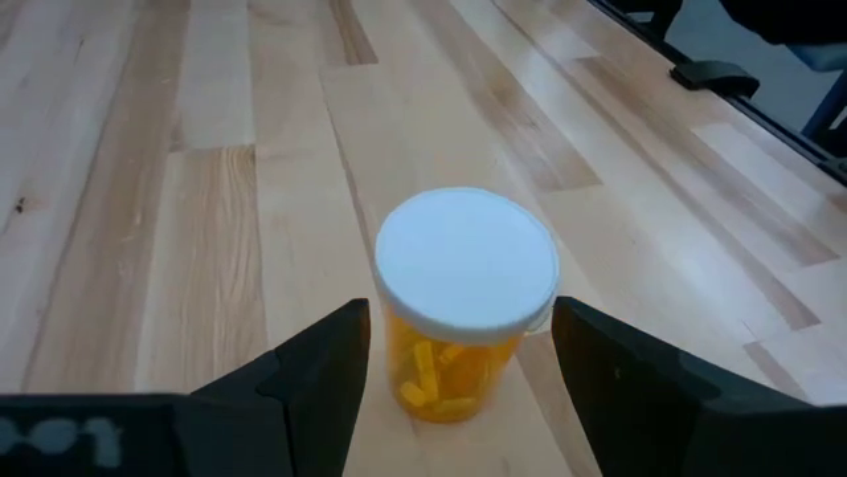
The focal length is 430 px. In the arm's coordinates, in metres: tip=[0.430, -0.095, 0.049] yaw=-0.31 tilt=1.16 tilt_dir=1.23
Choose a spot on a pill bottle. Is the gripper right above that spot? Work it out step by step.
Pill bottle: at (466, 257)
Where the gripper would land: (466, 318)
Gap right in the image ≈ -0.002 m
Gap up in the image ≈ 0.005 m
Image right, in the arm's axes = (cos(yaw), sin(yaw)) = (cos(-0.31), sin(-0.31)) = (0.952, -0.305)
Image up, in the arm's axes = (-sin(yaw), cos(yaw)) = (0.305, 0.952)
Move = gap right × image right + gap up × image up = -0.002 × (0.952, -0.305) + 0.005 × (0.305, 0.952) = (0.000, 0.005) m
Target = tip + move = (0.430, -0.095) + (0.000, 0.005) = (0.430, -0.090) m
Length of the move = √(0.000² + 0.005²) = 0.005 m
Lined up (within 0.02 m)? 0.005 < 0.02, so yes
